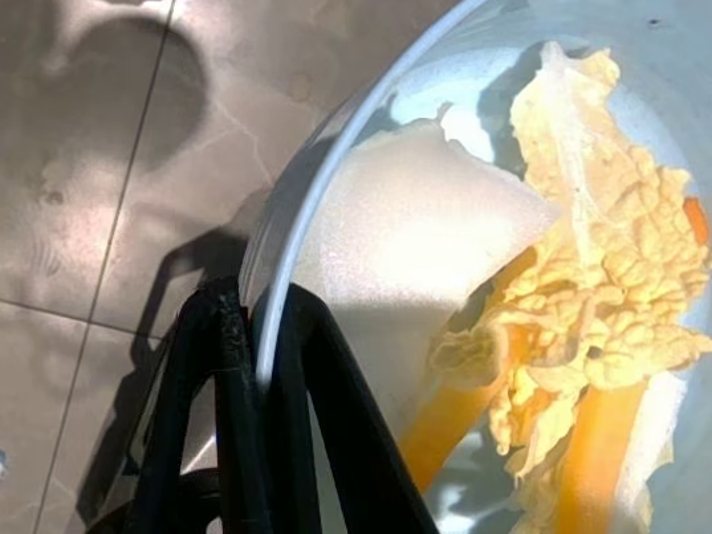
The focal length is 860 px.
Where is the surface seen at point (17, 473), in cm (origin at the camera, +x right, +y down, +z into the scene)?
(-46.7, 28.6, 112.8)

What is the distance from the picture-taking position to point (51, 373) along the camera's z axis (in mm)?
1104

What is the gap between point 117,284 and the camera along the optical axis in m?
1.10

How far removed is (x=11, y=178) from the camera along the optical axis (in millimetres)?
1025

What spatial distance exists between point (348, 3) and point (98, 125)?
1.086 feet

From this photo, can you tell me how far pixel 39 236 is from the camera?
1.05 metres

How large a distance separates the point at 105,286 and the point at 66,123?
0.695ft

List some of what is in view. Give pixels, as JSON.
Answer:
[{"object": "scraps", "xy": [589, 316]}]

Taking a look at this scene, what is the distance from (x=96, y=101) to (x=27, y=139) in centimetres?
9.6

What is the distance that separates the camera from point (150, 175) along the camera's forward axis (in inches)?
42.22

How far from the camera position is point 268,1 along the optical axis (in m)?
1.06

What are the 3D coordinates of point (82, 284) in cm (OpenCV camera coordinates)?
(-35.1, 2.0, 108.4)

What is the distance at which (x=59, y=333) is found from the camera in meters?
1.09

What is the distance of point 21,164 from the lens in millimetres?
1025
